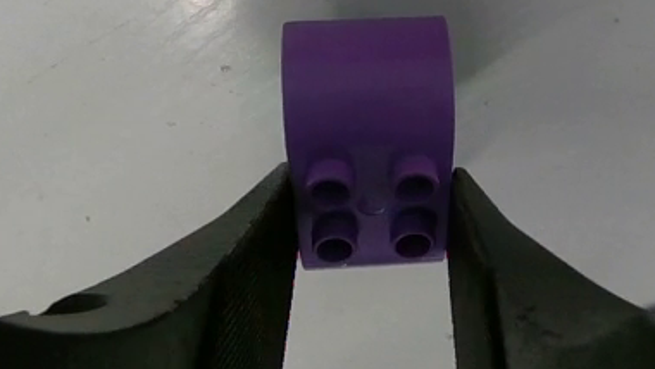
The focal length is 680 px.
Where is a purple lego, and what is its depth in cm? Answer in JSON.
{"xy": [369, 85], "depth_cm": 12.2}
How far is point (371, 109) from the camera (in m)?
0.123
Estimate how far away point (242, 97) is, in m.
0.164
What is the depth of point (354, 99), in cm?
12.2
